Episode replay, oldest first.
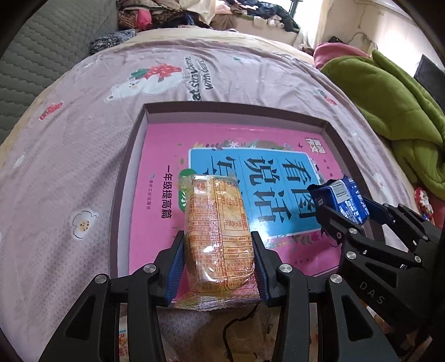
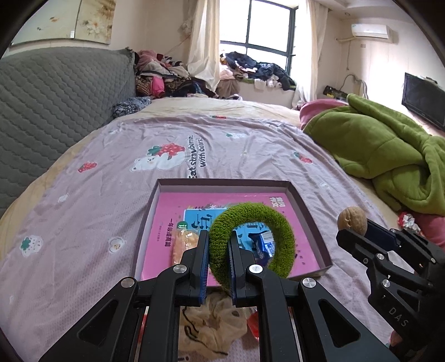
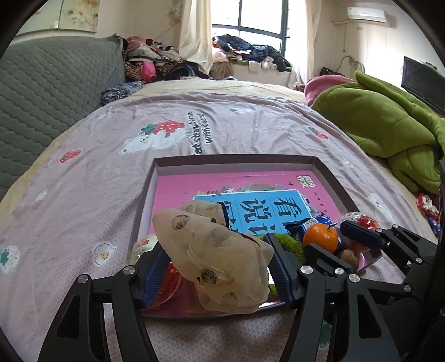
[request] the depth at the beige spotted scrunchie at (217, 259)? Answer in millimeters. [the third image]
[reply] 78 mm
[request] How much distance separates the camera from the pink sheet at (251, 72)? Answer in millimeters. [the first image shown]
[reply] 346 mm
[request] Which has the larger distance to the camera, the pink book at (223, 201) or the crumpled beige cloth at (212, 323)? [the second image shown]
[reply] the pink book
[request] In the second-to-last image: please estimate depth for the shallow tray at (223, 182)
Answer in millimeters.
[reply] 368 mm
